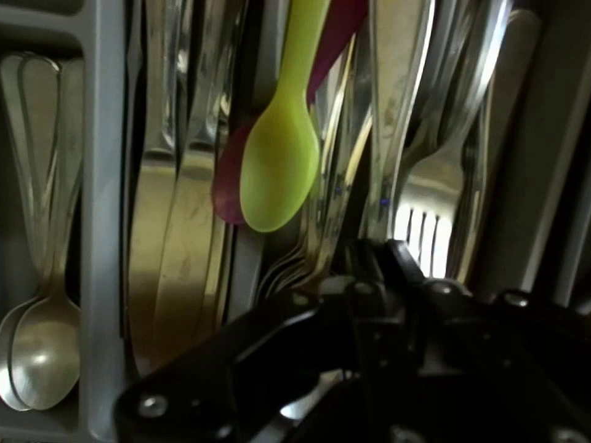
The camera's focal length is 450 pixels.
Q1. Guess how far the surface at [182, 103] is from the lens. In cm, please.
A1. 19.2 cm

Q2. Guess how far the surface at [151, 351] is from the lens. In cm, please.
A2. 22.9 cm

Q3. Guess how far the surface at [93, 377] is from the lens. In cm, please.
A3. 21.1 cm

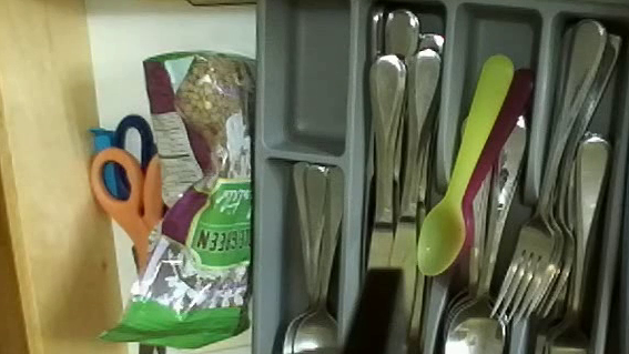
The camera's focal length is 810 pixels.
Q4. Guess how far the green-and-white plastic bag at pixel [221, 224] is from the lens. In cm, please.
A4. 56.8 cm

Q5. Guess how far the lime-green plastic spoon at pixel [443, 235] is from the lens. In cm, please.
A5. 56.0 cm

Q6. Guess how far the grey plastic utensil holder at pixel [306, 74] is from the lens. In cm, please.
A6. 59.9 cm

